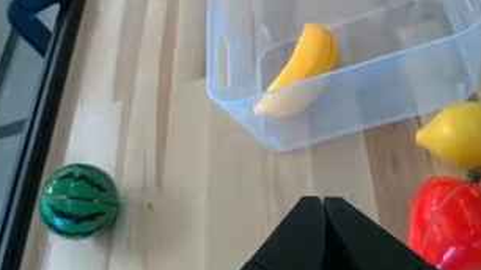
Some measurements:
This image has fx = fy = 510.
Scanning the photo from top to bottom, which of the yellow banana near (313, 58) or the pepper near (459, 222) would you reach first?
the yellow banana
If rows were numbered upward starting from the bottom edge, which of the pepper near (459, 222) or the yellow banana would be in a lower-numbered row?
the pepper
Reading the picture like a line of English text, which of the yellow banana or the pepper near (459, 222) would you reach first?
the yellow banana
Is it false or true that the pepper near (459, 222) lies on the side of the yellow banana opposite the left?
true
